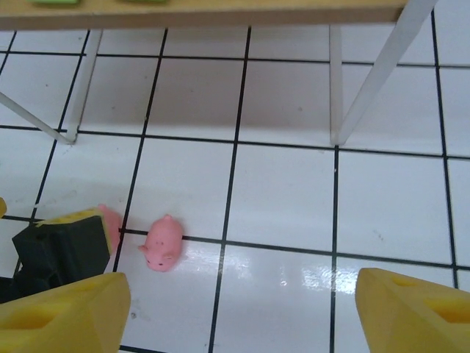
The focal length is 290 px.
Operator: If the goal is to move the gripper toward the top board at pixel <18, 14>, is the correct sideways direction left or right?
Robot: left
Operator: Tell me: left or right, which way does the pink pig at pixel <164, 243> have to move in this photo to be in line with the gripper?
Robot: right
Operator: If the top board at pixel <18, 14> were pushed to the pink pig, would it move closer to the viewer or farther from the viewer?
Robot: farther
Operator: If the top board at pixel <18, 14> were slid to the pink pig, which way would it move in the image, down or up?
Robot: down
